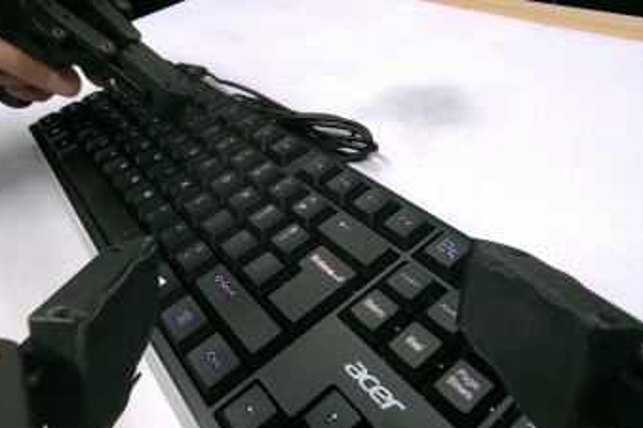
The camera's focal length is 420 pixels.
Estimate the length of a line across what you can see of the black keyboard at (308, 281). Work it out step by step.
Physical span: about 12.7 cm
Endpoints: (163, 364), (428, 214)
Span in pixels = sqrt((428 - 163)^2 + (364 - 214)^2) = 305 px
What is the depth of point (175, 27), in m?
0.489
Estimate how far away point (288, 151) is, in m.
0.230
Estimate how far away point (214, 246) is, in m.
0.194
